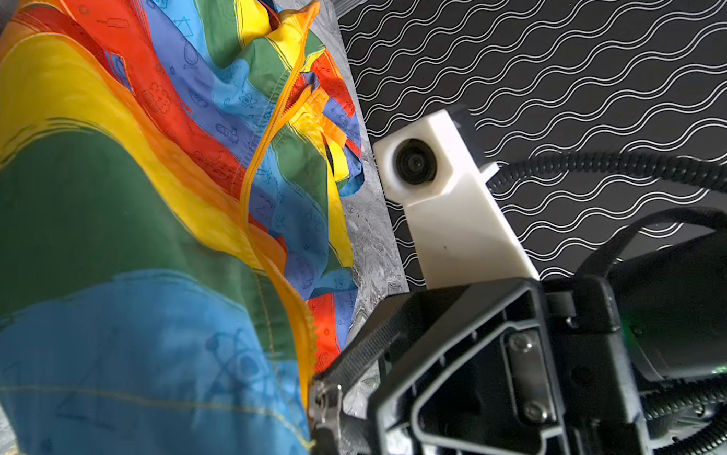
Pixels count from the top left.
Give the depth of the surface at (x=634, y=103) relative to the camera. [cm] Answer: ~63.7 centimetres.
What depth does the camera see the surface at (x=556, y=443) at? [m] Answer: ~0.125 metres.
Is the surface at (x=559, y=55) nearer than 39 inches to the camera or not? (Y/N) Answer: Y.
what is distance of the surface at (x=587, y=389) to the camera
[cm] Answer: ~13.7 centimetres.
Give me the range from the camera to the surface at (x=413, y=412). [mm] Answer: ~97 millimetres.
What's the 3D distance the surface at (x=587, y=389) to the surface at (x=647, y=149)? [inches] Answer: ~25.0 inches.
